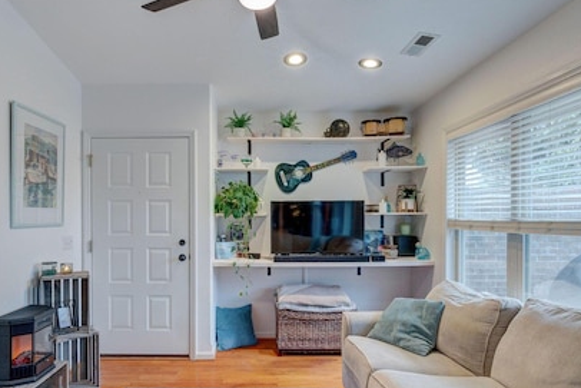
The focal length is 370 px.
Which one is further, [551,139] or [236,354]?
[236,354]

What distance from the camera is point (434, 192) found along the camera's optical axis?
144 inches

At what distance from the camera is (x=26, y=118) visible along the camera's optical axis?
8.21 ft

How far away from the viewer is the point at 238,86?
3.43 metres

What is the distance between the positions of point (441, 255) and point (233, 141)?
2302mm

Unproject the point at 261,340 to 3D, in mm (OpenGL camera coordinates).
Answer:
(-319, -1544, -3755)

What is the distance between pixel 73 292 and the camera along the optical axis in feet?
8.69

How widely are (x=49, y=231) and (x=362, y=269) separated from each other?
2.98 meters

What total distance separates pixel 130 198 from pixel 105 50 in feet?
4.03

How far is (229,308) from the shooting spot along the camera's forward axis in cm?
373

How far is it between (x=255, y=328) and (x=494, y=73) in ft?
10.1

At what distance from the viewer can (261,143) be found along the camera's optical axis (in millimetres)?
4007

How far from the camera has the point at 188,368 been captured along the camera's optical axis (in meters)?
3.00

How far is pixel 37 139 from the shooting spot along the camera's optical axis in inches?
104

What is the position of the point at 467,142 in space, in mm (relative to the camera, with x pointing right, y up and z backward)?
(1420, 399, -3177)

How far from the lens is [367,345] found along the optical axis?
233 centimetres

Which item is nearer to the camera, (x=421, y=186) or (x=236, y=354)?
(x=236, y=354)

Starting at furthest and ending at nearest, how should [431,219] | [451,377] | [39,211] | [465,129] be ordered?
[431,219], [465,129], [39,211], [451,377]

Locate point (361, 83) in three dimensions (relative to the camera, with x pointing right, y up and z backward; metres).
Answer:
(0.61, 0.96, -3.44)

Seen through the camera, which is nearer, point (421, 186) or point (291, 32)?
point (291, 32)

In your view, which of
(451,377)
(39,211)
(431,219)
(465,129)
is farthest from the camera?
(431,219)

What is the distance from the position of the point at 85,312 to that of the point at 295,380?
67.6 inches

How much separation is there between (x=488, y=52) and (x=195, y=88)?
7.62ft
